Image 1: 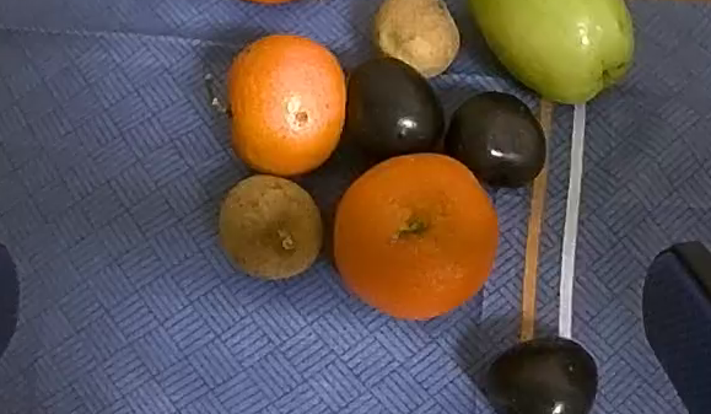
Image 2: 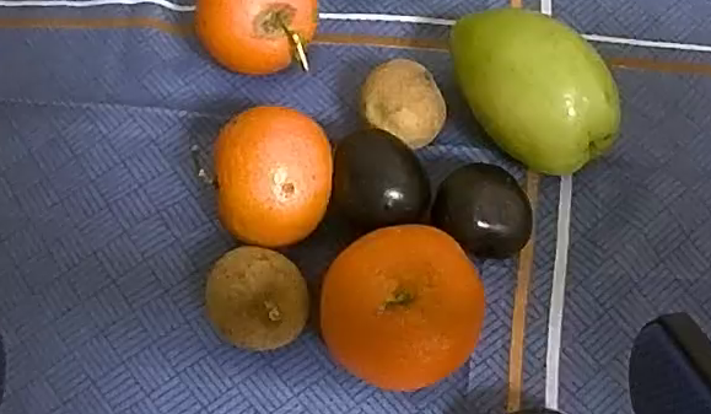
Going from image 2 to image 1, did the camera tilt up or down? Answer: down
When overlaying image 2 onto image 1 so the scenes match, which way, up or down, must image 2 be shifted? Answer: up
